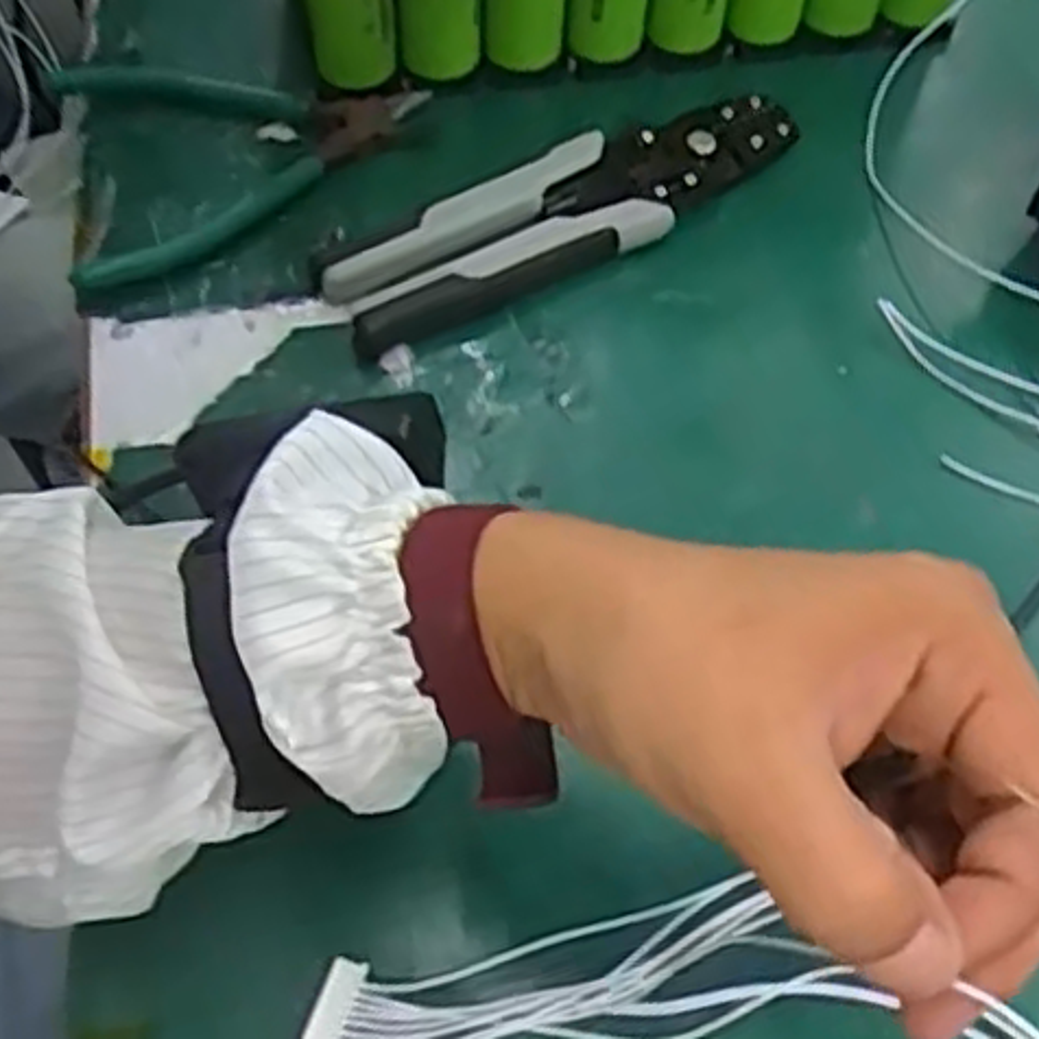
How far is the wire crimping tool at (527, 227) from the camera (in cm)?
49.6
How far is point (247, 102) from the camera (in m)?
0.49
